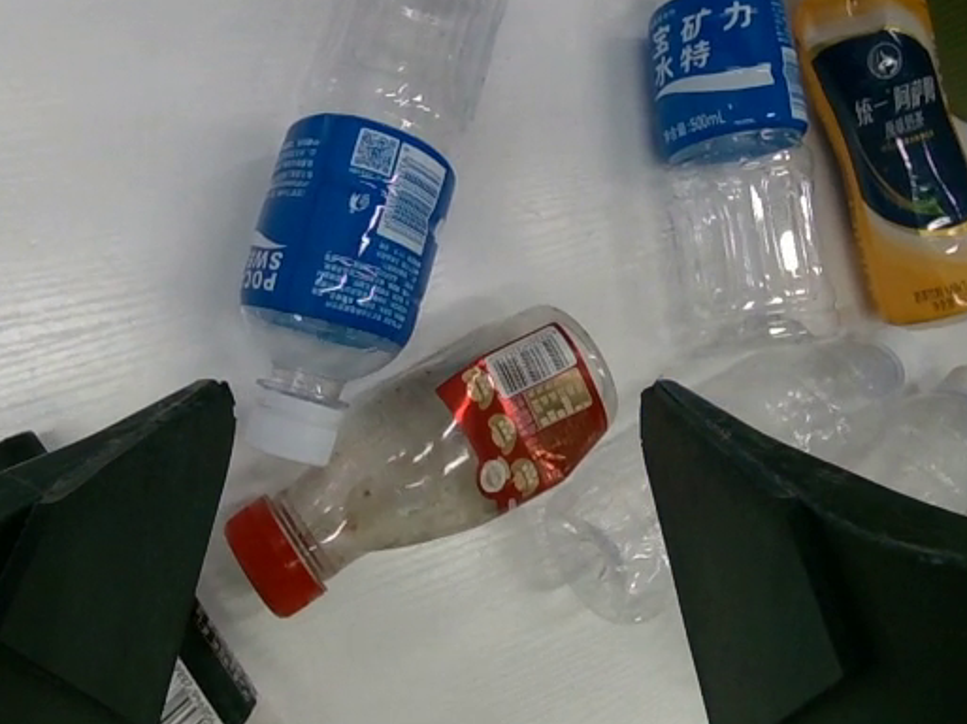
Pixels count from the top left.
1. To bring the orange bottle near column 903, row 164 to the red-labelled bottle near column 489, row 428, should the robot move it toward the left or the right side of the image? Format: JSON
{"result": "left"}
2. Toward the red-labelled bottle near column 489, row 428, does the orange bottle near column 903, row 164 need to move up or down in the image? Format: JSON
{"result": "down"}
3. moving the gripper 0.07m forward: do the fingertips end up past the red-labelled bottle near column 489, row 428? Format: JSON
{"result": true}
